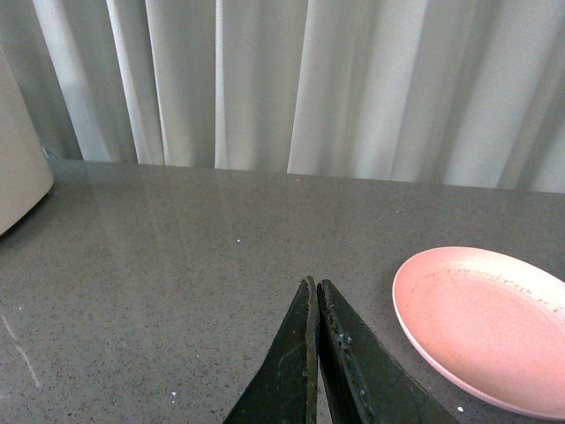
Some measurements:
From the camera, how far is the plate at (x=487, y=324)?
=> roughly 38.9 cm
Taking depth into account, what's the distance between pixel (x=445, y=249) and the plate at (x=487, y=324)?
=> roughly 11.2 cm
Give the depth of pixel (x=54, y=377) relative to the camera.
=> roughly 33.5 cm
